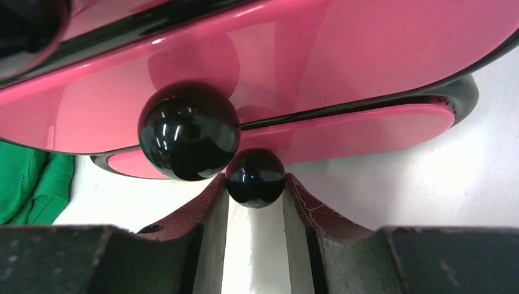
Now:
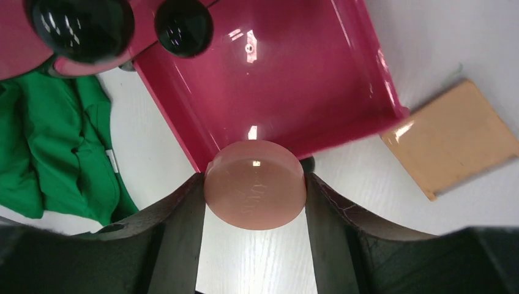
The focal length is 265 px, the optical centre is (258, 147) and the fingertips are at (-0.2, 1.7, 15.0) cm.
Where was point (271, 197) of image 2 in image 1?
out of view
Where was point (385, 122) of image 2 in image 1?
out of view
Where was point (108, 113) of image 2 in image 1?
[56, 212]
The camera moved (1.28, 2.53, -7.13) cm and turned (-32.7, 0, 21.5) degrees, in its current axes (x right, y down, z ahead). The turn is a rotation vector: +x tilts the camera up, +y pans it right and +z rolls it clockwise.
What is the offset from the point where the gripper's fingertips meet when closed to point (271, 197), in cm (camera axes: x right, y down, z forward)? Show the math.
In image 1: out of view, so can't triangulate
Depth ≈ 13.7 cm
Right of the camera = (x − centre x) × depth / focal length = (271 − 258) × 13.7 / 265 = 0.7 cm
Down from the camera = (y − centre y) × depth / focal length = (197 − 147) × 13.7 / 265 = 2.6 cm
From the fingertips = (right, down, depth) − fingertips = (0.7, 2.6, 13.7) − (-0.2, 1.7, 15.0) = (0.9, 0.9, -1.3) cm
Between the fingers? yes
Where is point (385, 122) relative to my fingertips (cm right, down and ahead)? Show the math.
In image 1: out of view, so can't triangulate
Depth ≈ 17.9 cm
Right of the camera = (x − centre x) × depth / focal length = (385 − 258) × 17.9 / 265 = 8.6 cm
Down from the camera = (y − centre y) × depth / focal length = (122 − 147) × 17.9 / 265 = -1.7 cm
From the fingertips = (right, down, depth) − fingertips = (8.6, -1.7, 17.9) − (-0.2, 1.7, 15.0) = (8.8, -3.4, 2.9) cm
Between the fingers? no
